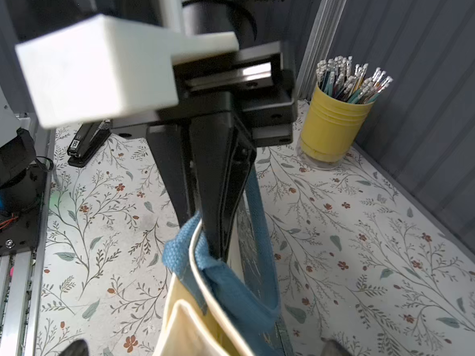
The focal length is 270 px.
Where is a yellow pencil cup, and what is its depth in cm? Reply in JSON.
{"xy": [333, 119], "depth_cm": 52.9}
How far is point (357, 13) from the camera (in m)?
0.660
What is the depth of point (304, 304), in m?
0.405
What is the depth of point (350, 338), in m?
0.377
